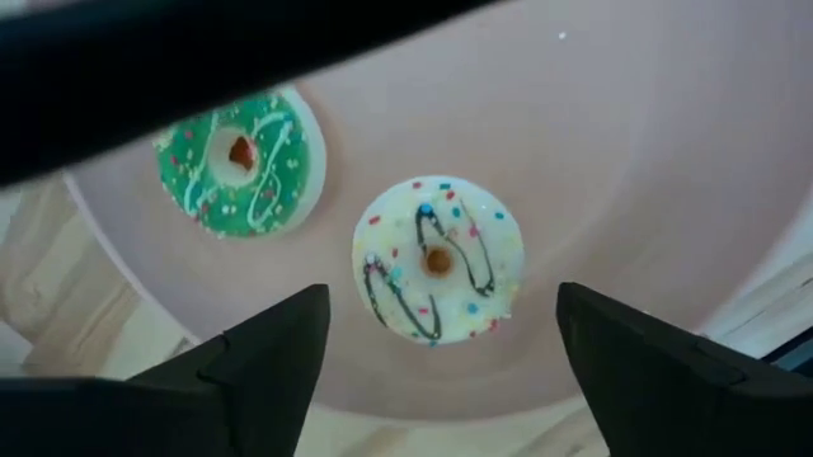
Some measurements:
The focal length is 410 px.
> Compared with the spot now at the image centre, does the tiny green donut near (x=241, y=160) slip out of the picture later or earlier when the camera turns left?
later
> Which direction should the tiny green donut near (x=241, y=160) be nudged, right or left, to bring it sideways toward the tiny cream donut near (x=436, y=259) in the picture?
right
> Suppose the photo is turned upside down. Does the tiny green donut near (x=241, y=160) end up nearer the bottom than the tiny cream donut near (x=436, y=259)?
yes
